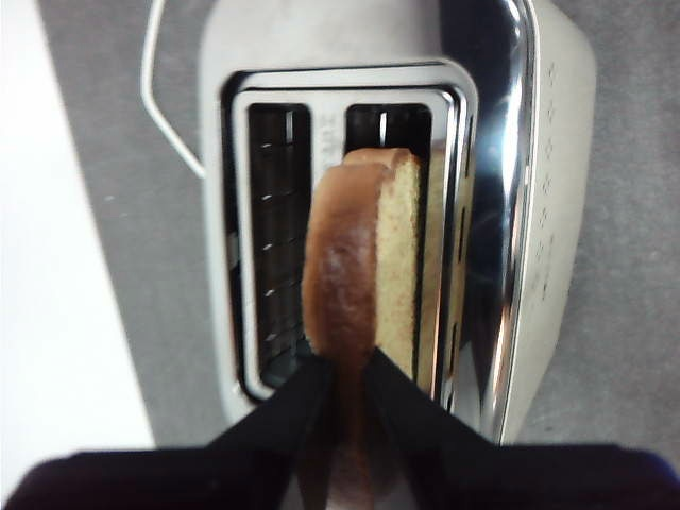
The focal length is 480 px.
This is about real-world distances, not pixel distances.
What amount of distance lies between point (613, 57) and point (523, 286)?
19.3 centimetres

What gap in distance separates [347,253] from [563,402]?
316mm

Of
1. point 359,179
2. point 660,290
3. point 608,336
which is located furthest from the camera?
point 608,336

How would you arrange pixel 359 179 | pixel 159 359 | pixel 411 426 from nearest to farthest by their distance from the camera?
pixel 411 426
pixel 359 179
pixel 159 359

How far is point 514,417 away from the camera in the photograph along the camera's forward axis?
8.79 inches

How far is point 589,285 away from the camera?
0.328 m

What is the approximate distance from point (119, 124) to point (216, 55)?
1.256 feet

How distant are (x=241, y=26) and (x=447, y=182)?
0.113 metres

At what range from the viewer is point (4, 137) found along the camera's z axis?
528mm

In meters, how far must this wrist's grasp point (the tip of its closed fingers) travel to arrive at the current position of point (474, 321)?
0.067

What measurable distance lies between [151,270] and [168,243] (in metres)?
0.057

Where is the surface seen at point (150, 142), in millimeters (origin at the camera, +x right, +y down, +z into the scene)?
(-213, -122, 523)

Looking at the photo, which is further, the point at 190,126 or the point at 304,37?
the point at 190,126

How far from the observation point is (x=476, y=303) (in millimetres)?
178

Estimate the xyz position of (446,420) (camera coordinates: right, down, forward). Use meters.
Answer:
(0.018, 0.030, 0.087)

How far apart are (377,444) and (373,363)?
21mm

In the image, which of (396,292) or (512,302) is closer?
(396,292)

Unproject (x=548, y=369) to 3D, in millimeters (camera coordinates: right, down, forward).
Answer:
(148, 84, 357)

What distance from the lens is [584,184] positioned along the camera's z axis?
11.60 inches

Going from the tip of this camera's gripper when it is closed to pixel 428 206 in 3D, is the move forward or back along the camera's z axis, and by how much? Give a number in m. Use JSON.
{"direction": "forward", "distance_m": 0.045}

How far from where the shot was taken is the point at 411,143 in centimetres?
18.2

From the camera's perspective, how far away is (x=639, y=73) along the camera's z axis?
0.932ft

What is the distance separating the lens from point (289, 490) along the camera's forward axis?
2.78 inches

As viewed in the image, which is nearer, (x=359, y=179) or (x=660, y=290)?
(x=359, y=179)

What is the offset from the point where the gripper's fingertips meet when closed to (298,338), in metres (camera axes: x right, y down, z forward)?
(-0.028, 0.020, 0.141)

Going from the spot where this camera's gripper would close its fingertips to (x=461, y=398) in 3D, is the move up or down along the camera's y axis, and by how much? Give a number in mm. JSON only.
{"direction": "down", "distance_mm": 30}

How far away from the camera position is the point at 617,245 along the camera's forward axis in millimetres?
312
